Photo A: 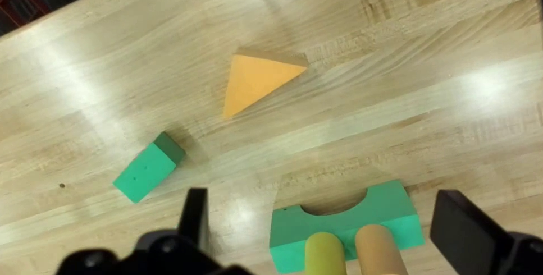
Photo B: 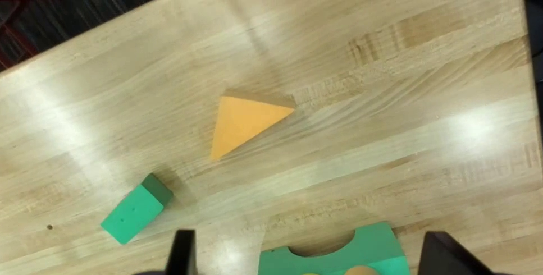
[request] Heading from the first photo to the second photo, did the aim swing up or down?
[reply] up
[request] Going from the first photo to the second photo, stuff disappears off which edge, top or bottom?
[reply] bottom
